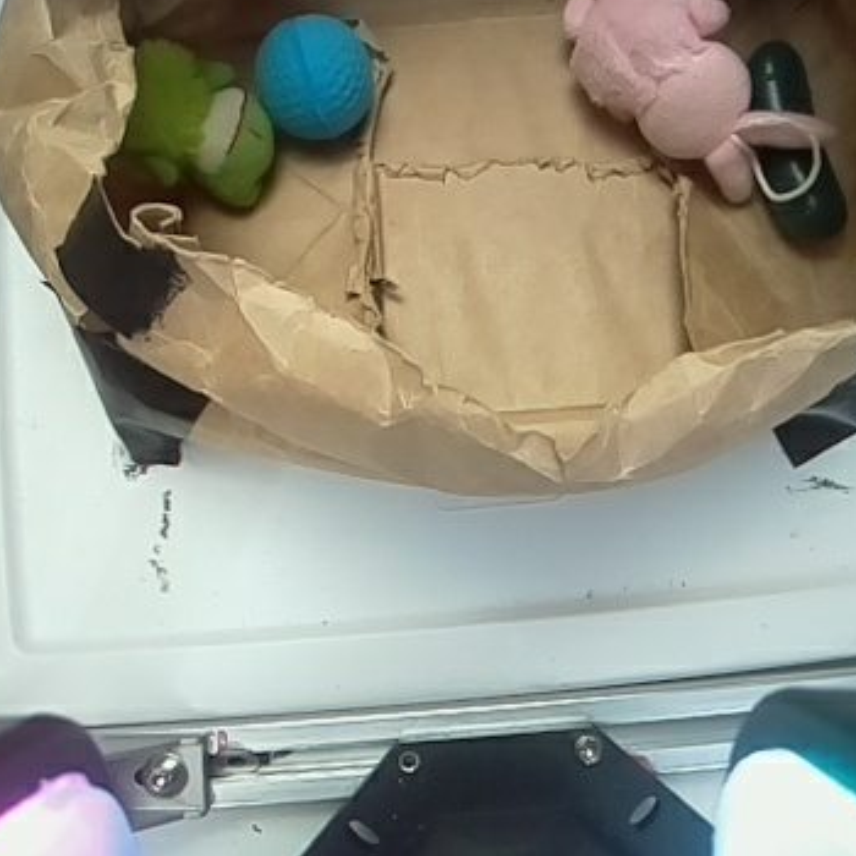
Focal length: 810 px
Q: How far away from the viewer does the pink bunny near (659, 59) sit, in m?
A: 0.255 m.
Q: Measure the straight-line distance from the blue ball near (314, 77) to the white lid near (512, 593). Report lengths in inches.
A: 7.4 in.
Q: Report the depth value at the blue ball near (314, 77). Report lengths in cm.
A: 26.2 cm.
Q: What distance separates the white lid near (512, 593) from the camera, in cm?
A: 28.6 cm.
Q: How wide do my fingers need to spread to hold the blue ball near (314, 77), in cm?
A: 4.0 cm.
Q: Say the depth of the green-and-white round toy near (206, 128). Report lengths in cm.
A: 27.1 cm.
